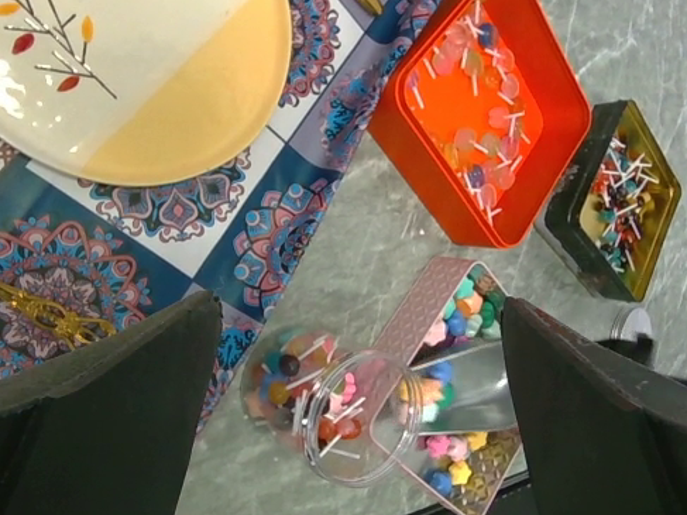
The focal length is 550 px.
Prompt: Estimate the left/right move needed to align the gripper with the silver scoop at 483,405.
(a) 95 millimetres to the right (b) 95 millimetres to the left
Response: (a) 95 millimetres to the right

Prompt: Robot self-check: advance 220 millimetres in gripper direction; still short of the silver scoop at 483,405?
(a) Yes (b) No
Response: (b) No

